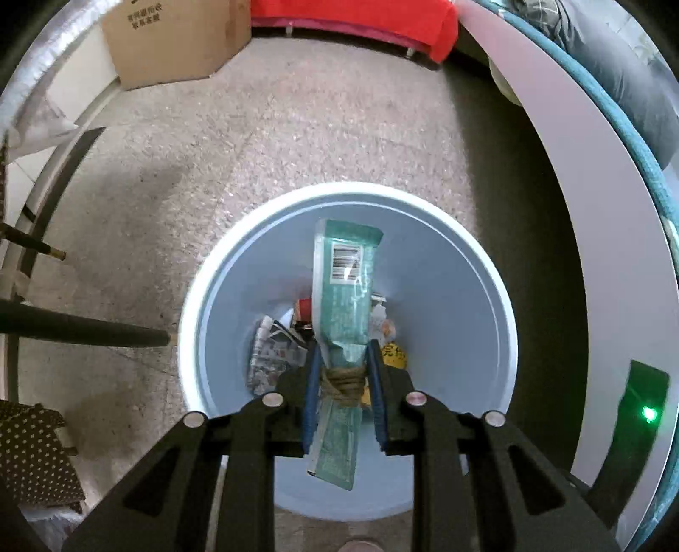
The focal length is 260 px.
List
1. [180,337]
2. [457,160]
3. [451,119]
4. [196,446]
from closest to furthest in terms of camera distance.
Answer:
[196,446] < [180,337] < [457,160] < [451,119]

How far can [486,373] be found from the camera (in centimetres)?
18.2

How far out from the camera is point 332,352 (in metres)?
0.125

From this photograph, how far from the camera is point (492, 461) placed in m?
0.048

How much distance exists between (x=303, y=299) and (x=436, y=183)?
0.438m

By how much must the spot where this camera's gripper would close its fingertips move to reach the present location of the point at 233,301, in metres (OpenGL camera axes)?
(-0.092, 0.020, -0.077)

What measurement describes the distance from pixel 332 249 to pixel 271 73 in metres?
0.841

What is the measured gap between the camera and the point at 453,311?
0.232 meters

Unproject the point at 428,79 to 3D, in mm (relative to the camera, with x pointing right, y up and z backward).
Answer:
(324, 769, -717)

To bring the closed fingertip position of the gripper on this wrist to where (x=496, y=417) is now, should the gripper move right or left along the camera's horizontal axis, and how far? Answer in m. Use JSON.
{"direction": "right", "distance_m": 0.049}

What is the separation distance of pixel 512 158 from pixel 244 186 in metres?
0.797

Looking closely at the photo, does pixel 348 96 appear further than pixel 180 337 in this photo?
Yes

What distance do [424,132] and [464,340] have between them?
617 millimetres

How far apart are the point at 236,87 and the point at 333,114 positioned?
331 mm

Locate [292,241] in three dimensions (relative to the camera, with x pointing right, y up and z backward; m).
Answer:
(-0.045, 0.039, -0.230)

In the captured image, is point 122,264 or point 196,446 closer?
point 196,446

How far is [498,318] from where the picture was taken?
17.8cm

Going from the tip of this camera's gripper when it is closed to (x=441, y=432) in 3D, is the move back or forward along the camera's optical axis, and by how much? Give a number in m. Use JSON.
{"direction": "back", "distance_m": 0.070}

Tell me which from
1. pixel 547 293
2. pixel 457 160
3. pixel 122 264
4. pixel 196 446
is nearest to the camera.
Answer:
pixel 196 446

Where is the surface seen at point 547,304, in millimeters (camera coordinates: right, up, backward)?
(508, -50, -498)

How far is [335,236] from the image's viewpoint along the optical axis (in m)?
0.129

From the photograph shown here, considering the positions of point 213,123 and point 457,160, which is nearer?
point 213,123

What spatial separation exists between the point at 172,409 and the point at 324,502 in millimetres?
354

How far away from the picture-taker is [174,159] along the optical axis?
1.546ft

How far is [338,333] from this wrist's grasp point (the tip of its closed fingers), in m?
0.012

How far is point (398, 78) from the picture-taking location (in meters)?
0.684

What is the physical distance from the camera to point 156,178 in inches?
17.78
